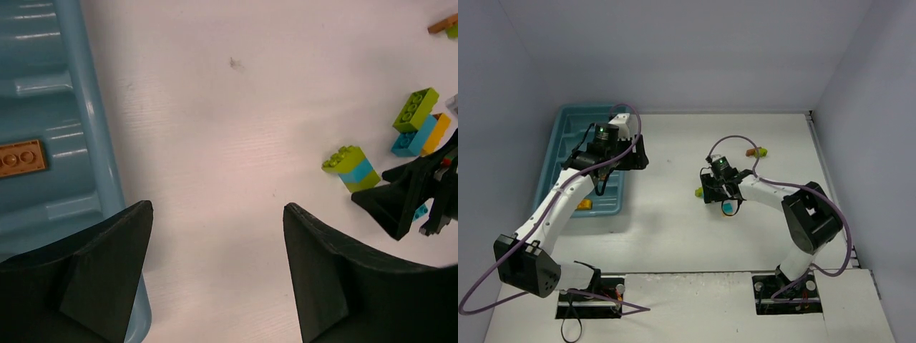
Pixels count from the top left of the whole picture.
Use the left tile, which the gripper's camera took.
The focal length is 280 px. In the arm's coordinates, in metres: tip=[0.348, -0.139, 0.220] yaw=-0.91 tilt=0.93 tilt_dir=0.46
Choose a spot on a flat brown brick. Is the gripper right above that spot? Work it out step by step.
Flat brown brick: at (21, 157)
Where the gripper would land: (180, 193)
Offset right in the picture ≈ -0.168 m
Offset up in the picture ≈ 0.037 m
Picture right, in the arm's axes = (cos(yaw), sin(yaw)) = (cos(-0.91), sin(-0.91)) = (0.614, -0.790)
Picture up, in the arm's axes = (-sin(yaw), cos(yaw)) = (0.790, 0.614)
Move = offset right * picture right + offset up * picture up = -0.168 * (0.614, -0.790) + 0.037 * (0.790, 0.614) = (-0.074, 0.155) m
Target = tip + move = (0.348, -0.139) + (-0.074, 0.155) = (0.274, 0.016) m
Length of the move = sqrt((-0.074)^2 + 0.155^2) = 0.172 m
Lined up (within 0.02 m)? 0.172 >= 0.02, so no
